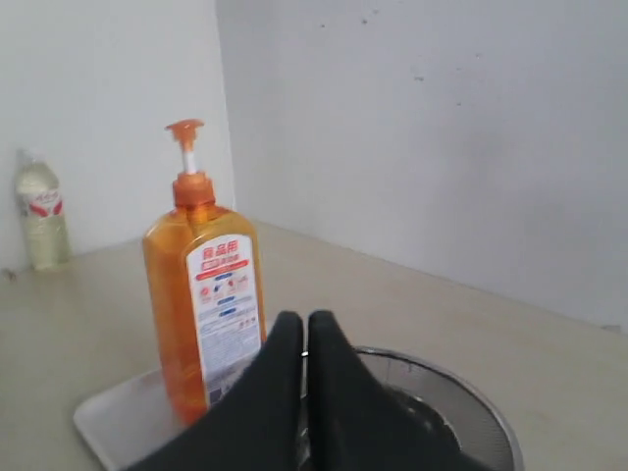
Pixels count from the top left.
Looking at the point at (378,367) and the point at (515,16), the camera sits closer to the point at (378,367).
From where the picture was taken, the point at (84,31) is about 0.878 meters away.
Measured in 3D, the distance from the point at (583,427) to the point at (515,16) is 0.468 meters.
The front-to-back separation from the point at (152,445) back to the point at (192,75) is 0.598 meters.
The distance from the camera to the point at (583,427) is 0.440 meters.
